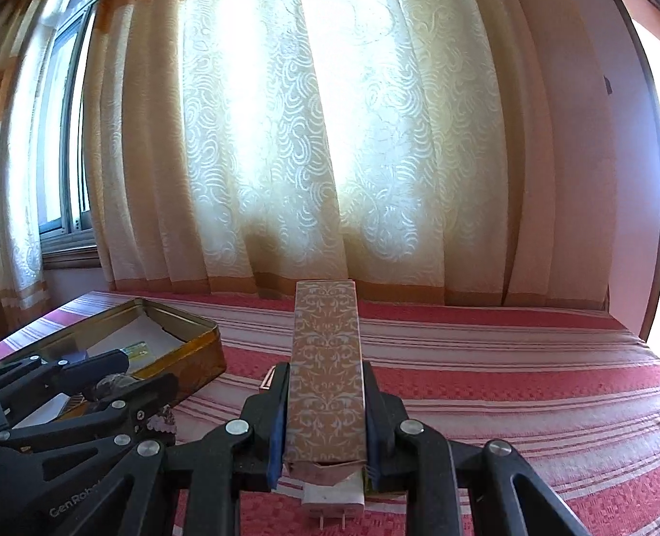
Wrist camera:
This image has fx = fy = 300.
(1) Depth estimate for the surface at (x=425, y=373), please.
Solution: 28.5 centimeters
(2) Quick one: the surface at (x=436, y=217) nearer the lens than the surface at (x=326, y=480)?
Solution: No
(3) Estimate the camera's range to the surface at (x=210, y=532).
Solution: 3.6 centimeters
